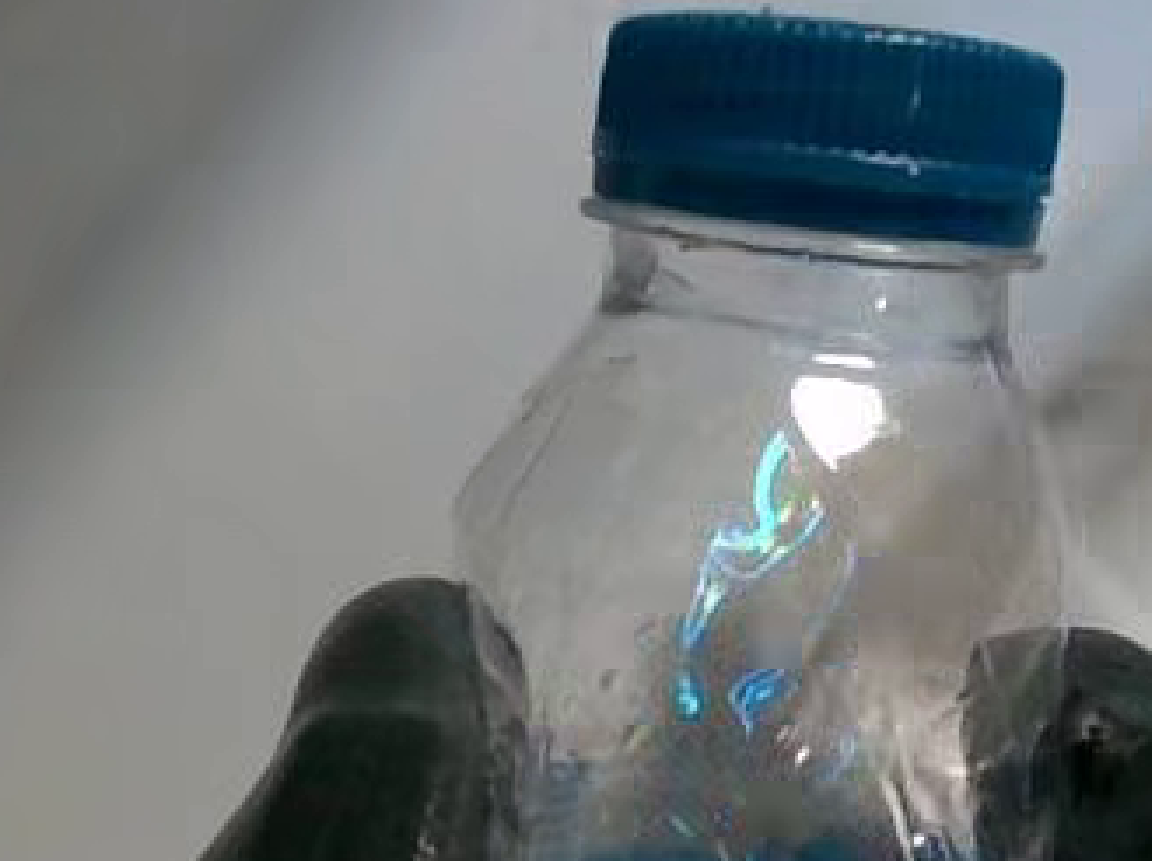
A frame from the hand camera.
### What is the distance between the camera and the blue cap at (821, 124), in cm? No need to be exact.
8 cm.

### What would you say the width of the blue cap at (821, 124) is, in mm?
11 mm.

